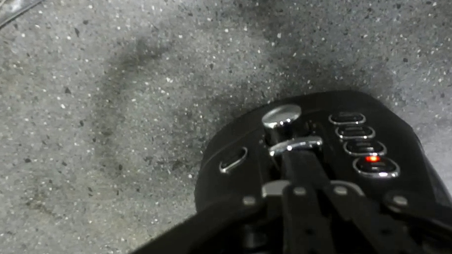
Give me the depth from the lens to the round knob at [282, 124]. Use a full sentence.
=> The distance between the lens and the round knob at [282, 124] is 20.1 cm.
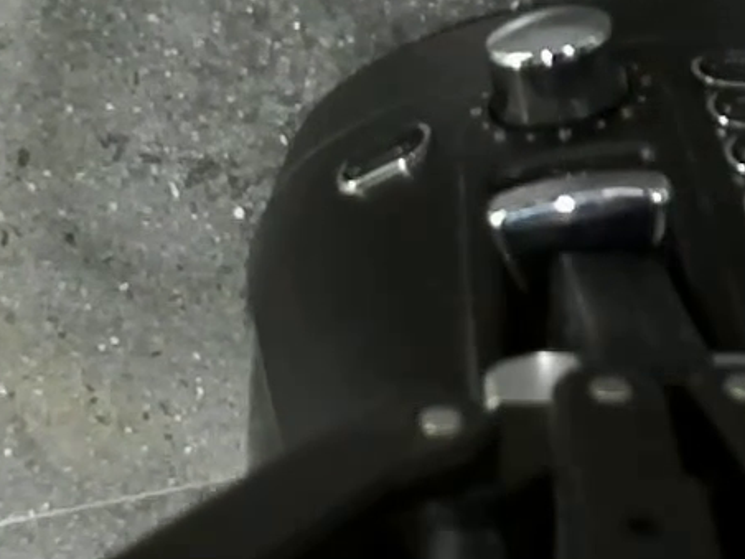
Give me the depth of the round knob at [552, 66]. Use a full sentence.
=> The distance between the lens and the round knob at [552, 66] is 21.4 cm.
